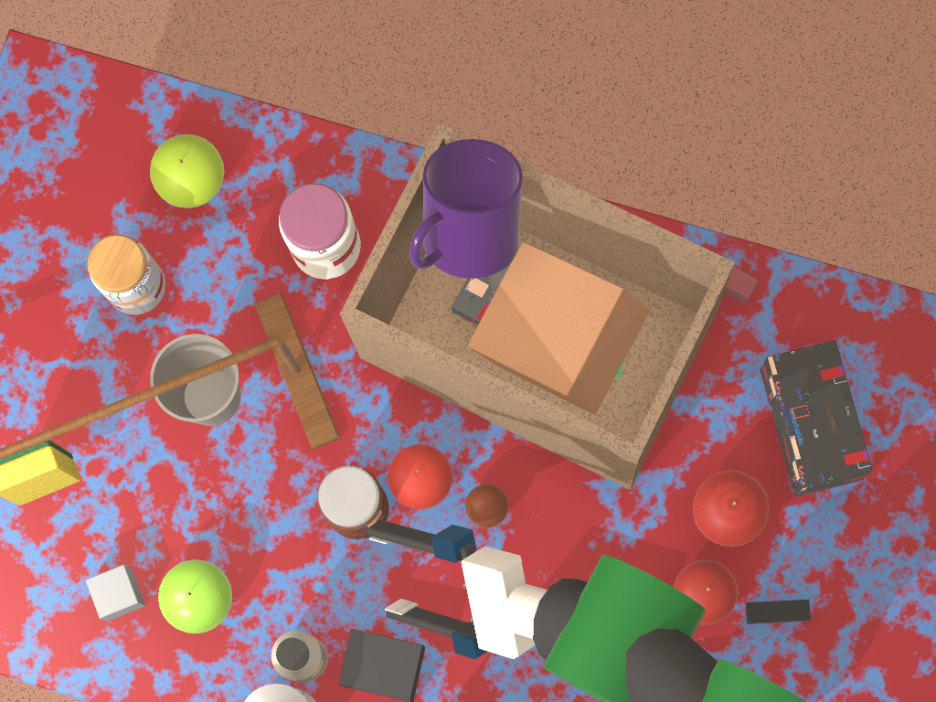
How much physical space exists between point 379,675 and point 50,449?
378mm

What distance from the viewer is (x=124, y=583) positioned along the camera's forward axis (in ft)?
7.031

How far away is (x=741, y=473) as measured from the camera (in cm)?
213.1

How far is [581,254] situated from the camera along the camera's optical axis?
2208mm

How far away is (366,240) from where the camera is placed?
224.0cm

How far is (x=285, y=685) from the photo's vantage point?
206.1 centimetres

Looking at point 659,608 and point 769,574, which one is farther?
point 769,574

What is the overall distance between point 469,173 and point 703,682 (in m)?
0.551

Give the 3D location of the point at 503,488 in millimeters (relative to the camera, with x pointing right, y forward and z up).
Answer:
(35, 2187, -136)

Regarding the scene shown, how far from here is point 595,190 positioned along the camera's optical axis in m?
2.931

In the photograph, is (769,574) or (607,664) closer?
(607,664)

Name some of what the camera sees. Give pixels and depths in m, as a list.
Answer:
- block (778, 611): 2.142 m
- sponge (37, 473): 2.062 m

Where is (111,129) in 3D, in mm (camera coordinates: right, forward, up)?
(-367, 2272, 228)

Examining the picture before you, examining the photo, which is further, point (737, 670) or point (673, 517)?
point (673, 517)

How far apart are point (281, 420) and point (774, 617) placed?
52.3cm

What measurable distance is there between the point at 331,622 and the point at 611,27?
1115mm

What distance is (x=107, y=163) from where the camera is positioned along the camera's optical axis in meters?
2.265

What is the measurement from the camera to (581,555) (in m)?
2.172
